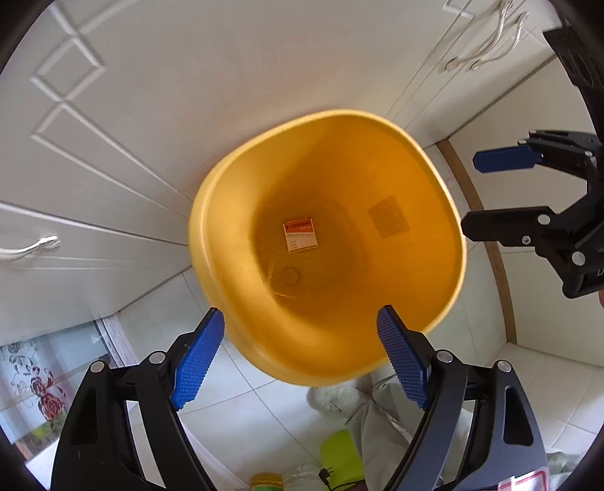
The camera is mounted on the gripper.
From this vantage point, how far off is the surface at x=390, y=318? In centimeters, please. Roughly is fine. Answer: 10 cm
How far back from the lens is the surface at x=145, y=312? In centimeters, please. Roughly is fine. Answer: 62 cm
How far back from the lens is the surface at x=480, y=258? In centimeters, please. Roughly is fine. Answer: 73 cm
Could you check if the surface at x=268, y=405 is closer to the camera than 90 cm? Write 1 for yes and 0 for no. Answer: 1
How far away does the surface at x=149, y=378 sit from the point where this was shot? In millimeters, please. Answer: 55 mm
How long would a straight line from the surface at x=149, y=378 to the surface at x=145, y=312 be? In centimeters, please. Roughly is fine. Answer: 75 cm
